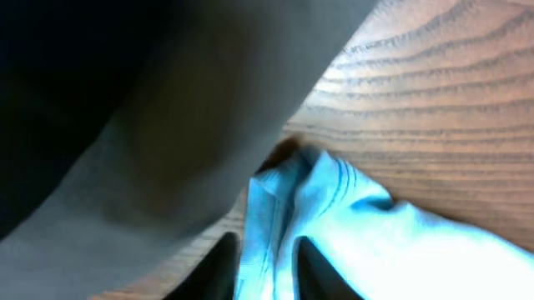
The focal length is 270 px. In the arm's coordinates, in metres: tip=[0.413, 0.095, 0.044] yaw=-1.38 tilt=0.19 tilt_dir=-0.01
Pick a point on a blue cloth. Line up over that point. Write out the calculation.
Blue cloth: pixel (405, 254)
Spot straight below the gripper: (262, 191)
Error right in the picture: about 0.082 m
Error up in the picture: about -0.040 m
Picture right, in the arm's axes = (cos(yaw), sin(yaw)) = (cos(-1.38), sin(-1.38)) = (0.190, -0.982)
Picture up, in the arm's axes = (-sin(yaw), cos(yaw)) = (0.982, 0.190)
Move = error right * picture right + error up * picture up = 0.082 * (0.190, -0.982) + (-0.040) * (0.982, 0.190) = (-0.024, -0.088) m
Goal = tip + move = (0.413, 0.095) + (-0.024, -0.088) = (0.389, 0.007) m
Distance to move = sqrt((-0.024)^2 + (-0.088)^2) = 0.091 m
Lined up before the move (within 0.02 m)? 0.091 >= 0.02, so no
